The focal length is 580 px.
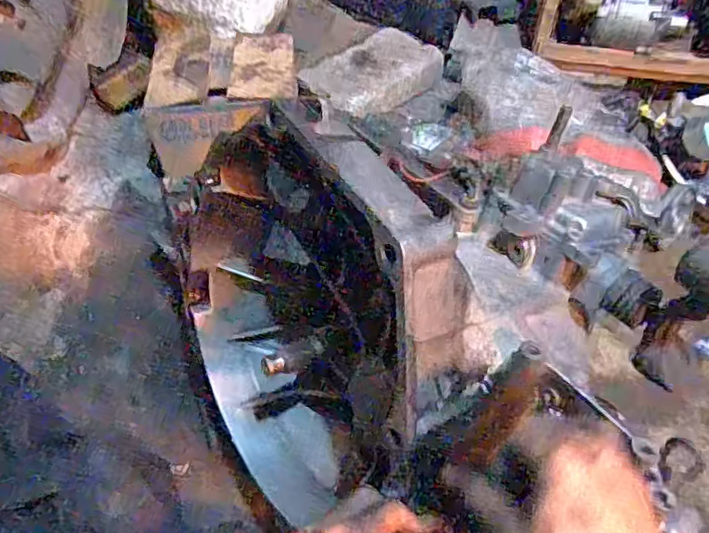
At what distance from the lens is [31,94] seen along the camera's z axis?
109.5 centimetres

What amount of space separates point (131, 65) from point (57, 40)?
14.0 cm

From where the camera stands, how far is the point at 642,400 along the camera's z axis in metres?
0.797

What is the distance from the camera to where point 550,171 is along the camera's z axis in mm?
469

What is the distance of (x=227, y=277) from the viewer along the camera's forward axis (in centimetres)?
63.1

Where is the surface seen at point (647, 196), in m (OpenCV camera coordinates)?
(0.458, -0.110, 0.902)

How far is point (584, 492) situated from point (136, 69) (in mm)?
1143

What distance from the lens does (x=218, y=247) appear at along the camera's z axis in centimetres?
61.9

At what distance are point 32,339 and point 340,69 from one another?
75.5cm

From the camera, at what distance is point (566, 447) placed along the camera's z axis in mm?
286

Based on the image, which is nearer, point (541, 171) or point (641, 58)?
point (541, 171)

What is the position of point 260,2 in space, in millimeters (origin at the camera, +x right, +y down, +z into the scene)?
(-171, -482, 1055)

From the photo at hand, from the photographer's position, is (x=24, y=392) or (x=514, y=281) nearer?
(x=514, y=281)

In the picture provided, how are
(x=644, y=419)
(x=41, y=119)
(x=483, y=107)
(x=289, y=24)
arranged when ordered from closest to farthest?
(x=644, y=419) < (x=483, y=107) < (x=41, y=119) < (x=289, y=24)

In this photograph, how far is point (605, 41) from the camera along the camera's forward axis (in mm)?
1088

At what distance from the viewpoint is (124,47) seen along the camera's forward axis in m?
1.139

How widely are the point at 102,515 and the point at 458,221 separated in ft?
1.831

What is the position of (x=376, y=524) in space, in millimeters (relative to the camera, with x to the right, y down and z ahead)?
(12, 143, 320)

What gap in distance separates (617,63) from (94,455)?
1137mm

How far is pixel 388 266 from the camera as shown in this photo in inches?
13.32

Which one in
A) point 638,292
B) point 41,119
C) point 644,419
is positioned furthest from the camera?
point 41,119

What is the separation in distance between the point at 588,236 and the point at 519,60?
679 mm

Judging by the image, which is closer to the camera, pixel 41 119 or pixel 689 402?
pixel 689 402
